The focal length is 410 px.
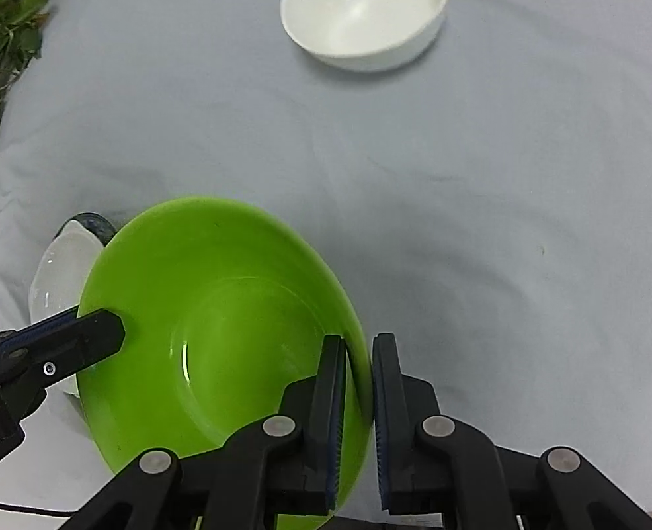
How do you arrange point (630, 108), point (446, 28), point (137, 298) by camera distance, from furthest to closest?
point (446, 28)
point (630, 108)
point (137, 298)

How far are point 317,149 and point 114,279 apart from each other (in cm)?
19.9

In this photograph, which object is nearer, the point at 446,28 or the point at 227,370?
the point at 227,370

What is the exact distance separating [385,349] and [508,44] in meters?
0.260

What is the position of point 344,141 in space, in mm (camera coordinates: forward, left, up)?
(294, -13, 91)

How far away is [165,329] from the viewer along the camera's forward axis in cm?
16.2

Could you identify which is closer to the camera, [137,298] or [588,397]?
[137,298]

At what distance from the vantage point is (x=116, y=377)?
0.151 metres

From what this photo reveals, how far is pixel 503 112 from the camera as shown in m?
0.248

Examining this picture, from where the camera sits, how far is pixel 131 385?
0.155 meters

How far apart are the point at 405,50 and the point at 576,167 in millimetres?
145

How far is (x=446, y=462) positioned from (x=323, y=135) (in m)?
0.272

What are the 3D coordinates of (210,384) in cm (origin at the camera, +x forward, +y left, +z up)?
(16.8, 5.0, -5.2)

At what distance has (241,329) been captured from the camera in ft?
0.537

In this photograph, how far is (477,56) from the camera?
257 mm

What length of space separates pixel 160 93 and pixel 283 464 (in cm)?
42.2

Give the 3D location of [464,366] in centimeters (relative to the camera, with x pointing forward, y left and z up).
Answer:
(24.7, -8.8, -6.6)

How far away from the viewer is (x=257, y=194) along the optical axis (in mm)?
320

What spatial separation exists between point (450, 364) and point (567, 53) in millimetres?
238

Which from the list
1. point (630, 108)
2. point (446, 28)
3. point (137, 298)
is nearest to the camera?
point (137, 298)

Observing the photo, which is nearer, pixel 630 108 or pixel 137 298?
pixel 137 298

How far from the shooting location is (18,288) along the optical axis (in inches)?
19.73

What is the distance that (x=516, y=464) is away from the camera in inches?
2.60
